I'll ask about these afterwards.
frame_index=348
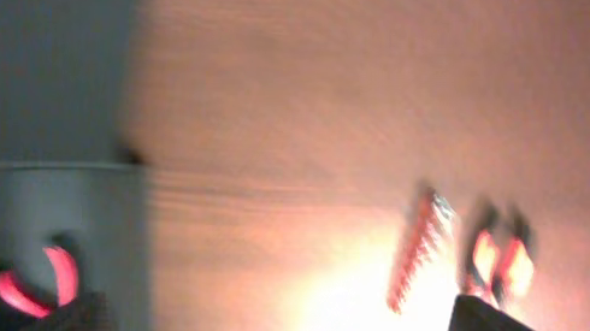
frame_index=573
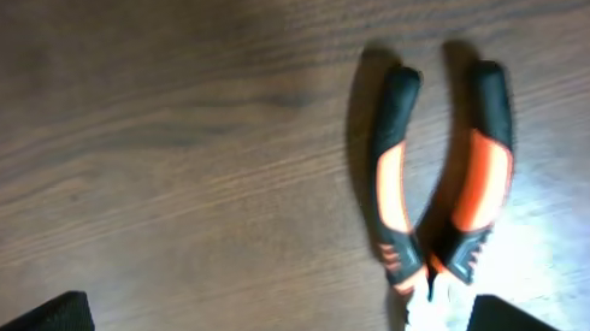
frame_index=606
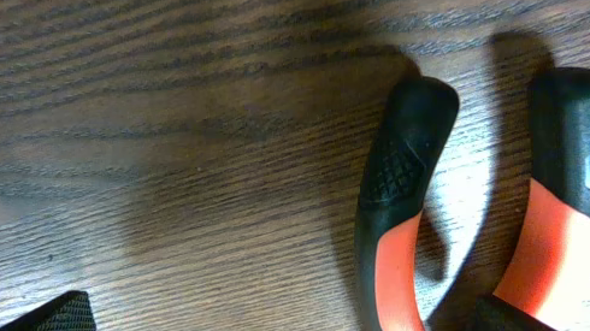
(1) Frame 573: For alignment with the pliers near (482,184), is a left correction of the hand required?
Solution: No.
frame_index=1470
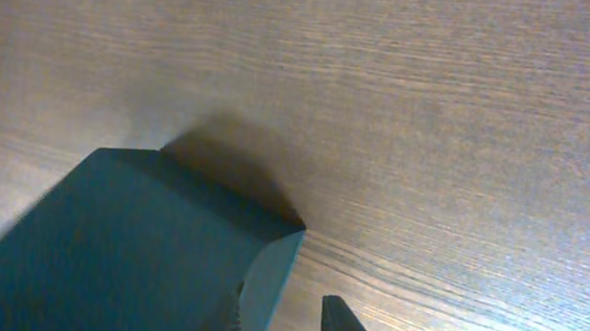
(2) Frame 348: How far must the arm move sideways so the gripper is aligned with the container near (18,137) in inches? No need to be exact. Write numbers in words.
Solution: Eight inches left.
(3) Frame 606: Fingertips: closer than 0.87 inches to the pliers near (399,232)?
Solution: No.
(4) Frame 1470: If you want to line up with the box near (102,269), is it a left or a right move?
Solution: Left.
